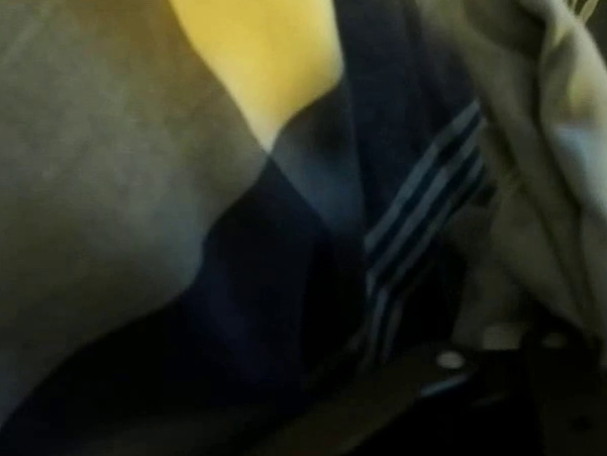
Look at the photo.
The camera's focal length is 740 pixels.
The clothing at (577, 156) is at a depth of 0.115 m.
Between the surface at (1, 308) and the surface at (291, 43), the object deeper in the scene is the surface at (291, 43).
The distance from the camera to the surface at (528, 264) exceeds that to the surface at (364, 426) by 0.034 m.
Measured from the camera, the surface at (478, 357) is 0.119 m away.
The surface at (378, 286) is at a depth of 0.211 m.
Seen from the camera, the surface at (439, 62) lies at a depth of 0.208 m.
